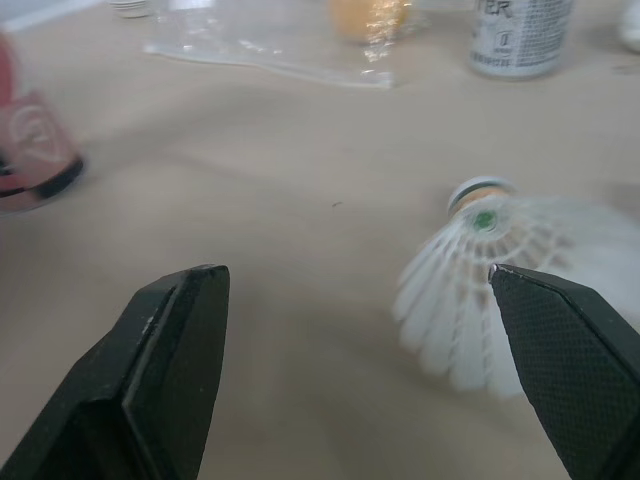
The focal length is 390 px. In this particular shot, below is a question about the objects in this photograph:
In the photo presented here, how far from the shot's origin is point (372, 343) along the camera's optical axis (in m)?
0.126

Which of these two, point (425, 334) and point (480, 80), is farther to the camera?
point (480, 80)

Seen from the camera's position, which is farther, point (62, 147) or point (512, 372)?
point (62, 147)

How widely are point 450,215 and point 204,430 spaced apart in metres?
0.128

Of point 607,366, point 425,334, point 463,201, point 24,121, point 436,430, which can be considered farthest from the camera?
point 24,121

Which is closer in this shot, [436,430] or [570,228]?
[436,430]

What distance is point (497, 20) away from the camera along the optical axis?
0.247 m

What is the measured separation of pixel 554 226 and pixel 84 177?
0.255 metres

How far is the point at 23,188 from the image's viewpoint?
22.1 centimetres

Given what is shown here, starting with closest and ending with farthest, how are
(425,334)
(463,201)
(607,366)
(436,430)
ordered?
(607,366)
(436,430)
(425,334)
(463,201)

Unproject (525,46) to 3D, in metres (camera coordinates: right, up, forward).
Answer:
(0.129, 0.122, 0.243)

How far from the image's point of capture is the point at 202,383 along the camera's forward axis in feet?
0.244

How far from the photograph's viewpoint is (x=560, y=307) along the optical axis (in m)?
0.073

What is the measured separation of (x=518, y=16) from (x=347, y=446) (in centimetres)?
26.2

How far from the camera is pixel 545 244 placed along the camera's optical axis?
0.139 meters

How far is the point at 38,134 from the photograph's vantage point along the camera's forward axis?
0.215m

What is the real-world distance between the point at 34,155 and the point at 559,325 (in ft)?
0.850

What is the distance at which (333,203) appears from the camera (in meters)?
0.183

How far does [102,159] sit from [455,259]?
0.229 meters

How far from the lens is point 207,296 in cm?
8.0

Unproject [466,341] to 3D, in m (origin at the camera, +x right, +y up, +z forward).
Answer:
(0.046, -0.032, 0.124)

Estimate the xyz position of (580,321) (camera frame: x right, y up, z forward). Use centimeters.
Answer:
(4.5, -1.4, 6.8)
